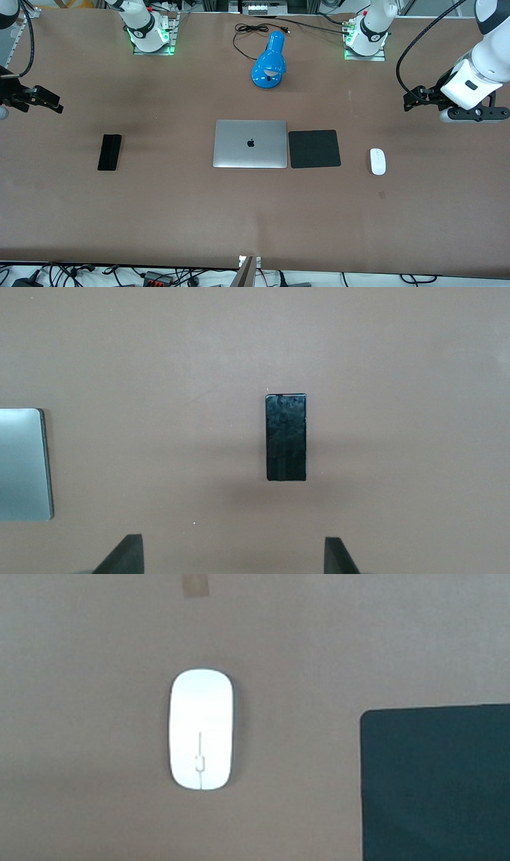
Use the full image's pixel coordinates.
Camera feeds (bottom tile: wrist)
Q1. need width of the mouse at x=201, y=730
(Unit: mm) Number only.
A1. 60

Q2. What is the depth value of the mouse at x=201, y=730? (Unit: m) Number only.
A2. 0.540

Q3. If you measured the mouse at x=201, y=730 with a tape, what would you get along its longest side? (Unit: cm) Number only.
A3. 11.4

